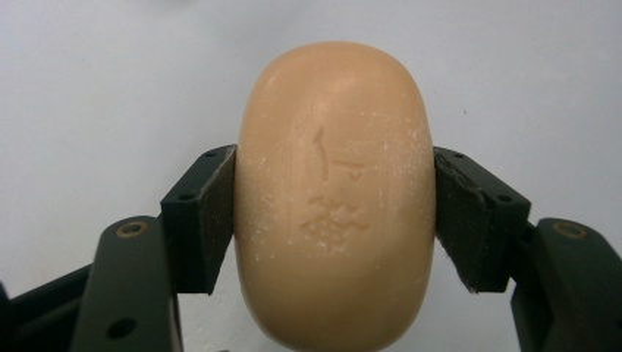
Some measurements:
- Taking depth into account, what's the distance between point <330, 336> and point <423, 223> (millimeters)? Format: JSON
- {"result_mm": 39}
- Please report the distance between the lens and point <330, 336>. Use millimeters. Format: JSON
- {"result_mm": 83}
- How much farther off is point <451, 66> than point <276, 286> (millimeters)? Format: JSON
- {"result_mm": 103}
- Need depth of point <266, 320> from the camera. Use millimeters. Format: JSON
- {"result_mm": 87}
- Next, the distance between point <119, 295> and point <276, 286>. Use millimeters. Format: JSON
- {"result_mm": 39}
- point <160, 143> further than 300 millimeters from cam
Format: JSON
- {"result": false}
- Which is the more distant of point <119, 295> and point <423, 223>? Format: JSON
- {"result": "point <423, 223>"}
